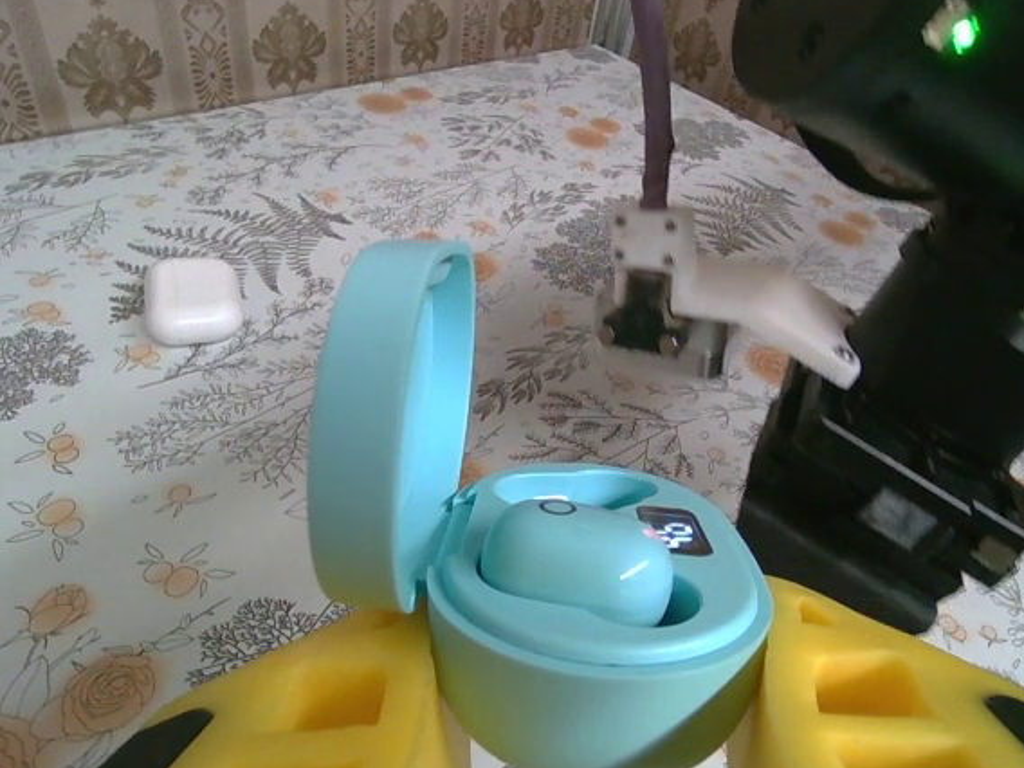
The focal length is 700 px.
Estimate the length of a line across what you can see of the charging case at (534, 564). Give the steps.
Physical size ≈ 5.4 cm
Edges: (325, 344), (712, 752)
Size in the image = sqrt((712 - 325)^2 + (752 - 344)^2) = 562 px
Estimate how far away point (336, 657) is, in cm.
7.0
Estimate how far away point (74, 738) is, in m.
0.22
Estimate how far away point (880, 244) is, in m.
0.60
